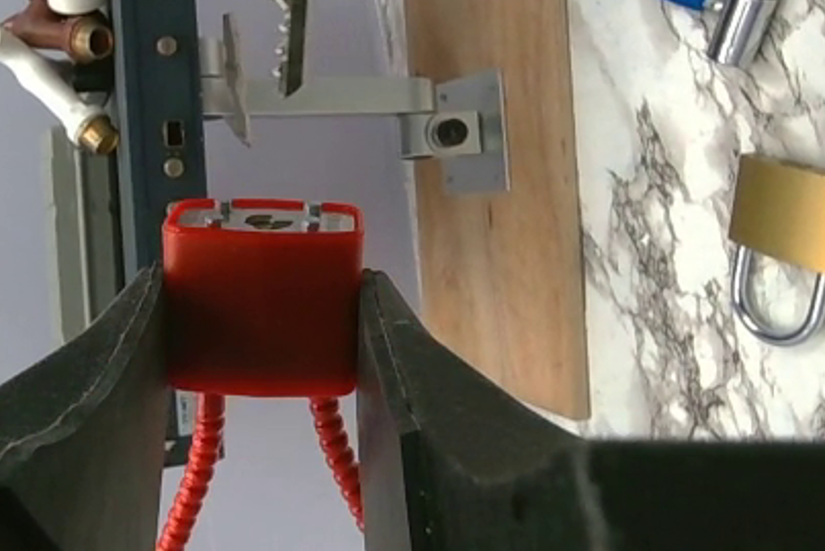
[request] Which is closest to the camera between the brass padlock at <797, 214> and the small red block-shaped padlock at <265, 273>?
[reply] Of the small red block-shaped padlock at <265, 273> and the brass padlock at <797, 214>, the one nearer the lens is the small red block-shaped padlock.
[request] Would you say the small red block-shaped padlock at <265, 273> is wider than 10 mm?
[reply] Yes
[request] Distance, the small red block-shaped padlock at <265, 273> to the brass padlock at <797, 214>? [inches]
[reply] As the crow flies, the small red block-shaped padlock at <265, 273> to the brass padlock at <797, 214> is 15.1 in.
